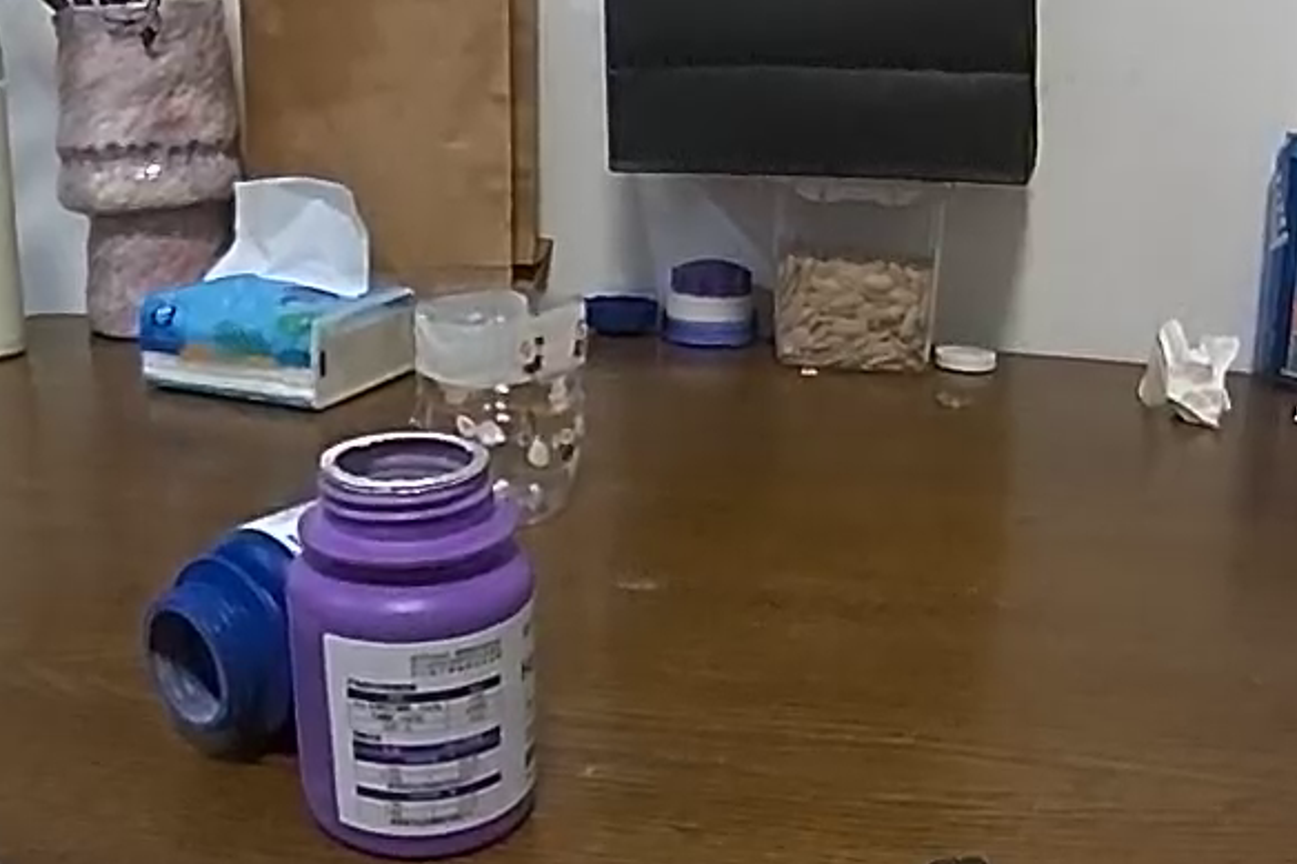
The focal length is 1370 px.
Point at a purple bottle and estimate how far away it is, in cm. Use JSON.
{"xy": [414, 583], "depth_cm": 31.5}
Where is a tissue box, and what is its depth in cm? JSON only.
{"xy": [365, 343], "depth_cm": 75.6}
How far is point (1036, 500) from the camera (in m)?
0.573
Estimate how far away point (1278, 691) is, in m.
0.392
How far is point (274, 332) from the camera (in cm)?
72.7
